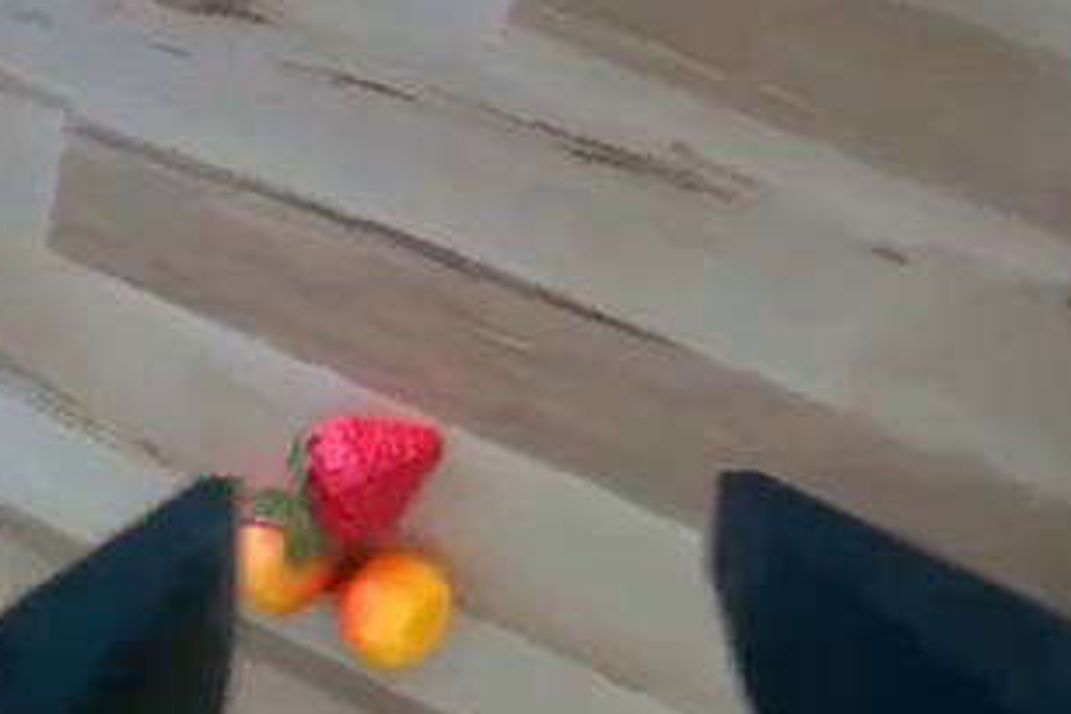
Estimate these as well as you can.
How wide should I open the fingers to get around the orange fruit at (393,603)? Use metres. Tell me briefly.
About 0.029 metres, judging by the image.
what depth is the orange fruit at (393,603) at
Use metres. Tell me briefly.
About 0.284 metres from the camera.
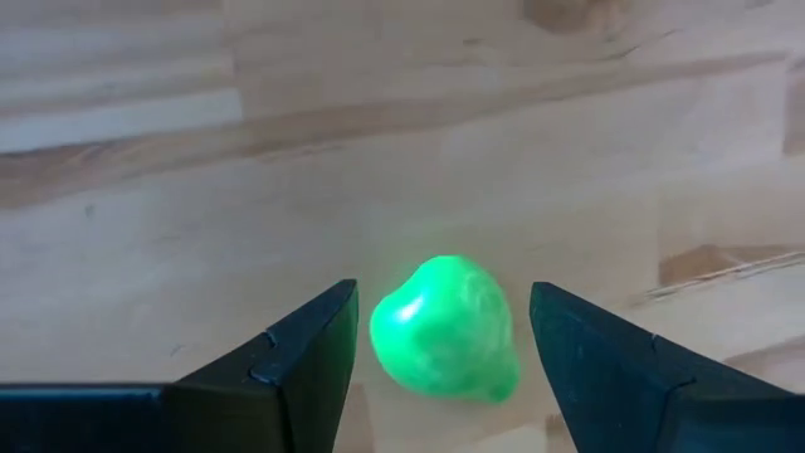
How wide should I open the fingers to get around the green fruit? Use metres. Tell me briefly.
About 0.047 metres, judging by the image.
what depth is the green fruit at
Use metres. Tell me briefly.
About 0.125 metres from the camera.
